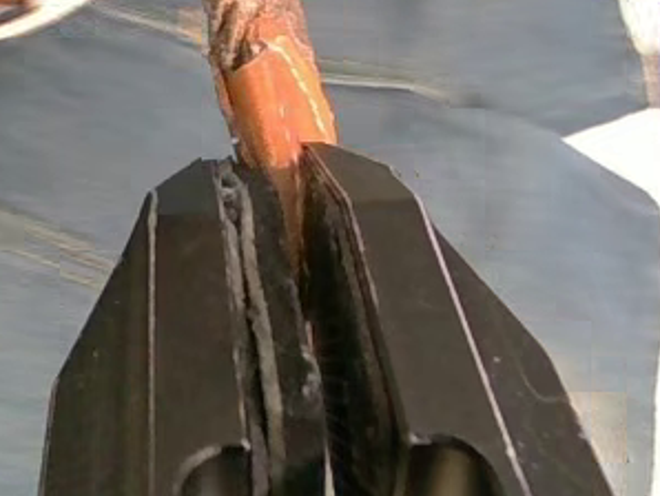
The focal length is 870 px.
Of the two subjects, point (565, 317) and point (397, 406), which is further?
point (565, 317)

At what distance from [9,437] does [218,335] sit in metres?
0.166

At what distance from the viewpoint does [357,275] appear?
72 mm

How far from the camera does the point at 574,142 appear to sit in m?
0.436

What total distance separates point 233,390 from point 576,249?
362 mm

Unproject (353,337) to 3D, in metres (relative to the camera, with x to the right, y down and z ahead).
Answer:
(0.002, 0.007, 0.070)

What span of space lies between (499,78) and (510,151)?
0.124ft

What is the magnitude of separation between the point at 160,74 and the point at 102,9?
2.6 cm

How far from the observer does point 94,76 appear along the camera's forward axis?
23.8cm

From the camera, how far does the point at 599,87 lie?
456mm

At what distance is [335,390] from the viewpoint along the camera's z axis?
7.4 centimetres

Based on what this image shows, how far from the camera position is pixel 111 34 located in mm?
244

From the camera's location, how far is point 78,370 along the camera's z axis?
0.065 meters

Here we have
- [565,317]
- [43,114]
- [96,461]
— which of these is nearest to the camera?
[96,461]

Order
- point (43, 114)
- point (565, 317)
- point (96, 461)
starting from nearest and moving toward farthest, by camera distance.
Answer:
point (96, 461) < point (43, 114) < point (565, 317)

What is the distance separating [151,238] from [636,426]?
1.291 feet

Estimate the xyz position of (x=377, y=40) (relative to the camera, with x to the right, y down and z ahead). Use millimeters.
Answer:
(18, -80, 335)

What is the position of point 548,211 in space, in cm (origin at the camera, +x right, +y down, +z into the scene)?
(9.2, -1.7, 39.0)

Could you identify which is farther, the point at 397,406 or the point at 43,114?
the point at 43,114

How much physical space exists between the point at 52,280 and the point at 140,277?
163mm

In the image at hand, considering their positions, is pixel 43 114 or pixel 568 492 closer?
pixel 568 492

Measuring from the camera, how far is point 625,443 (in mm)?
417

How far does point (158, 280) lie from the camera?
0.069m
